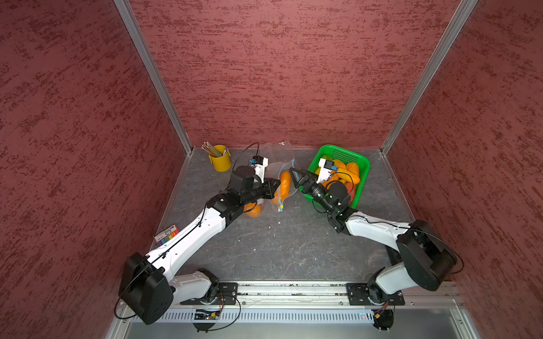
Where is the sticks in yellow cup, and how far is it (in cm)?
(206, 145), 99.8 cm
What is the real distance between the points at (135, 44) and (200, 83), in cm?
26.3
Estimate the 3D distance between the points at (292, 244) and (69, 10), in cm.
102.7
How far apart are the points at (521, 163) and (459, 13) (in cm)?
55.9
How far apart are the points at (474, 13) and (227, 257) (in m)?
1.272
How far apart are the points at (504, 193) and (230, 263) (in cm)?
94.3
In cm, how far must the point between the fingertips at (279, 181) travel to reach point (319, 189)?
14.9
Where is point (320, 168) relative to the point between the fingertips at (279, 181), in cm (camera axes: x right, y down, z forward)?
14.3, -5.1, -4.3
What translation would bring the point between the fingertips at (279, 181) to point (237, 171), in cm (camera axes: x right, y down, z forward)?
-12.2, -4.3, -18.3
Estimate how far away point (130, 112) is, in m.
0.777
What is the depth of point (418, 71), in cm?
90.8
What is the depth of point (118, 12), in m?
0.714
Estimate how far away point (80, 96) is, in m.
0.578
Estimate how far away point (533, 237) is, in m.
0.541
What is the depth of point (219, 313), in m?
0.724
